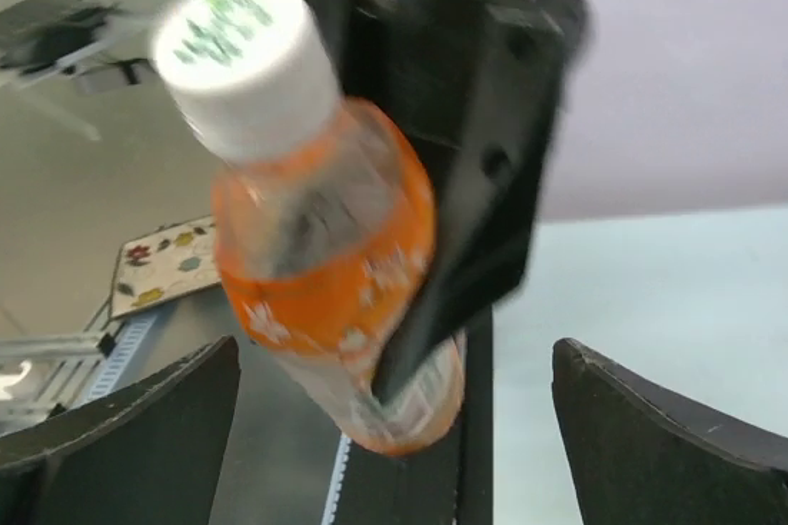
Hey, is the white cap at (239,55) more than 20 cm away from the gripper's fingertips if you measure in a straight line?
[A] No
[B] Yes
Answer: A
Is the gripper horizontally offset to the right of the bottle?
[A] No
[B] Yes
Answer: B
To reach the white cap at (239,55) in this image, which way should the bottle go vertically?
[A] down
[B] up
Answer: B
